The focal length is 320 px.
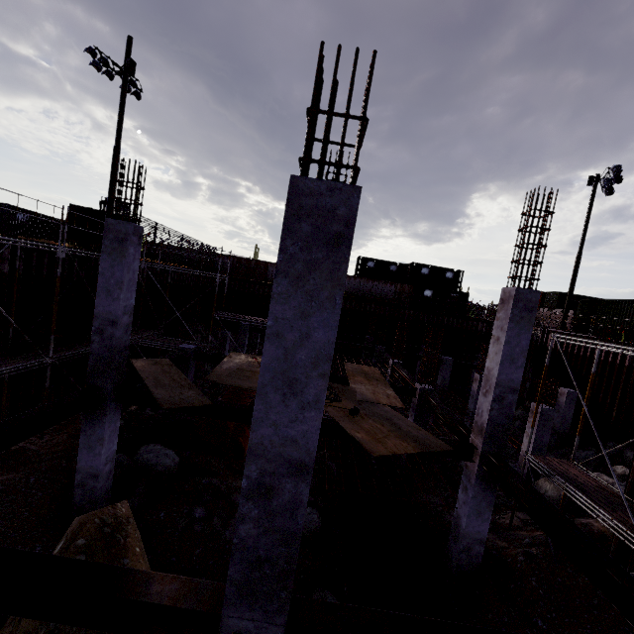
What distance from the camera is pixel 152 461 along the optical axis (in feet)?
34.6

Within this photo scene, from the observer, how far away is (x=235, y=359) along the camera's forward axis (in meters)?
12.9

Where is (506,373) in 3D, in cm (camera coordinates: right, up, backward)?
(465, -140, -777)

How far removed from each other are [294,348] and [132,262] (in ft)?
23.2

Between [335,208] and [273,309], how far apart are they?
0.99m

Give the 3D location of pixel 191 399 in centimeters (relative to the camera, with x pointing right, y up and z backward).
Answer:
(-318, -210, -805)

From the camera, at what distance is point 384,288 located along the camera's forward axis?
3459cm

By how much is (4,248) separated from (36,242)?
1.53 m

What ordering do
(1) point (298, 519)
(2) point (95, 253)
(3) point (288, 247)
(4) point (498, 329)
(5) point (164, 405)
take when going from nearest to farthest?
(3) point (288, 247) → (1) point (298, 519) → (5) point (164, 405) → (4) point (498, 329) → (2) point (95, 253)

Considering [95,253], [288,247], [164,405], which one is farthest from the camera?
[95,253]

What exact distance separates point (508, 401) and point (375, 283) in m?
27.4

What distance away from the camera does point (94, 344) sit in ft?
25.7

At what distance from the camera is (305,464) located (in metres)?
2.81

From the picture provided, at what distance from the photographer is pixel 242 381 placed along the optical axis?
992cm

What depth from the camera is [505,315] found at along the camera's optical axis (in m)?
7.84

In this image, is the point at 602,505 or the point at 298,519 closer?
the point at 298,519

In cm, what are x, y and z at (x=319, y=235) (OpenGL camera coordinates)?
(2, 69, -266)

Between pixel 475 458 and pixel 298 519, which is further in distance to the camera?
pixel 475 458

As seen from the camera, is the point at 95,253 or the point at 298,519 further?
the point at 95,253

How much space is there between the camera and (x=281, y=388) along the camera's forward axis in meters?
2.76

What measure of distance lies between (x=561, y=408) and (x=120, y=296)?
72.7 feet

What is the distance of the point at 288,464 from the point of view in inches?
111

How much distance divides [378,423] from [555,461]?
250 inches
